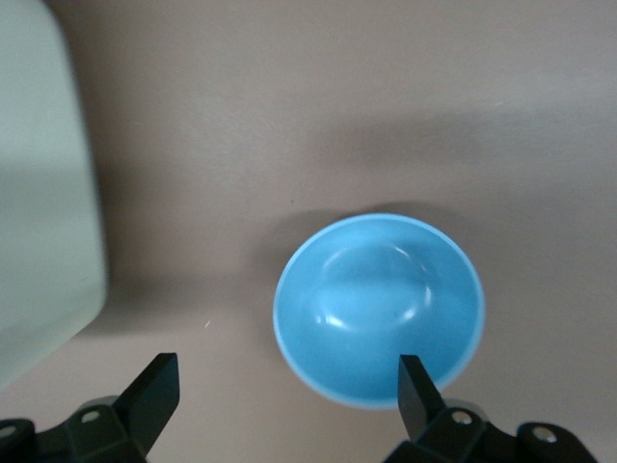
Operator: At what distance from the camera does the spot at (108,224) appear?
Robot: Roughly 0.28 m.
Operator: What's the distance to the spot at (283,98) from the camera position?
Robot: Roughly 0.25 m.
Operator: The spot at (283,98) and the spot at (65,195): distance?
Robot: Roughly 0.15 m.
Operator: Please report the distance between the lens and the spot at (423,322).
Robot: Roughly 0.27 m.
